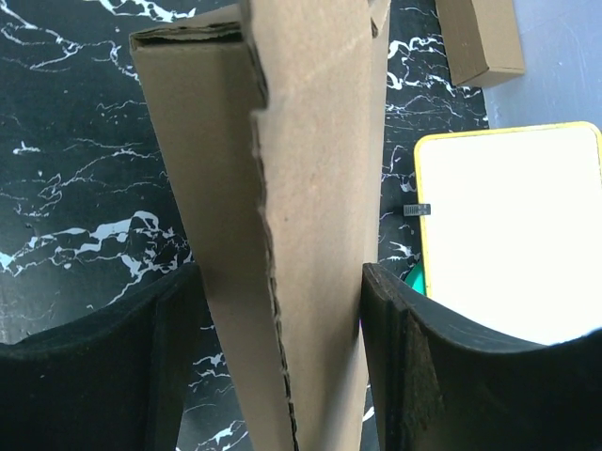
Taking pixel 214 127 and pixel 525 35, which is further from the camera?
pixel 525 35

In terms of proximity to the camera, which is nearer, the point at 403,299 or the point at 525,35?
the point at 403,299

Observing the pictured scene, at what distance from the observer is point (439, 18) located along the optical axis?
0.513m

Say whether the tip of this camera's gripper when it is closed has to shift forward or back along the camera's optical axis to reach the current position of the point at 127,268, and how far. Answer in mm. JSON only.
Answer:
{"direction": "forward", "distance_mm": 149}

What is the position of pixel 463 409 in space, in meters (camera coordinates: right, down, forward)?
(0.027, 0.030, 0.062)

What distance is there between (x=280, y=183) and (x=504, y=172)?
1.363ft

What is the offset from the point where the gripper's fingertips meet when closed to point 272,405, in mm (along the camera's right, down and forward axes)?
(-5, 63, 17)

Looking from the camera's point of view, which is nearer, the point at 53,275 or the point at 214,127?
the point at 214,127

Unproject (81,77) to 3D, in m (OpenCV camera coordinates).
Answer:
(-0.176, -0.121, 0.293)

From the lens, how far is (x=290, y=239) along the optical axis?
0.299ft

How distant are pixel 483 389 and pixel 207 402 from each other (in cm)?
31.3

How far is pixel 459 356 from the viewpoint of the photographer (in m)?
0.060

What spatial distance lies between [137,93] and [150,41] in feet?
0.823

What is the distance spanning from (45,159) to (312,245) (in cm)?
27.0

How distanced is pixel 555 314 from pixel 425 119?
0.914ft

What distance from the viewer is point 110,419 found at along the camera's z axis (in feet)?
0.233

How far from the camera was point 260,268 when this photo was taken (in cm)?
12.3

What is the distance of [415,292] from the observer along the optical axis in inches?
4.20

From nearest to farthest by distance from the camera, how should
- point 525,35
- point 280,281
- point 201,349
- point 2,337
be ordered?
point 280,281 → point 2,337 → point 201,349 → point 525,35

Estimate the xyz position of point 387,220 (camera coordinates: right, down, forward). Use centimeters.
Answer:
(10.1, -1.0, 43.6)

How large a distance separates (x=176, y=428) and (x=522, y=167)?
44.3 centimetres

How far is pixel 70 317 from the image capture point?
0.905 feet

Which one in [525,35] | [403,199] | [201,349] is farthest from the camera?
[525,35]

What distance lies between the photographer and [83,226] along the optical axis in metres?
0.285

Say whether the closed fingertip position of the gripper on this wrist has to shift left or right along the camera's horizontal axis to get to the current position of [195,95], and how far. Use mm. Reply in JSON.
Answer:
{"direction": "left", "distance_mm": 19}

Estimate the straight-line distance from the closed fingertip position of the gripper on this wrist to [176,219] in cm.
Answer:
19.9

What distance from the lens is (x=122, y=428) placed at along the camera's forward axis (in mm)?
76
